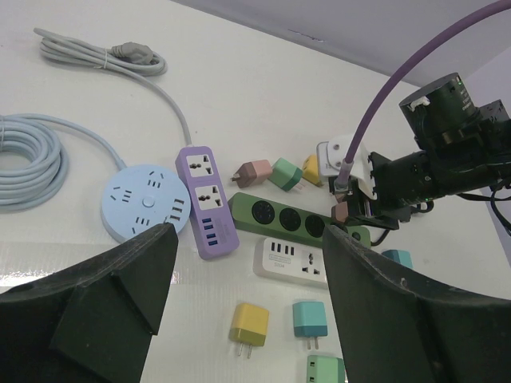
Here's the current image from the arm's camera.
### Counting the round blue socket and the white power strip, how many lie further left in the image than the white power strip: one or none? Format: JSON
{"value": "one"}

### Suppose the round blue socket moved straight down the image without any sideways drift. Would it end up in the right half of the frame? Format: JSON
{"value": "no"}

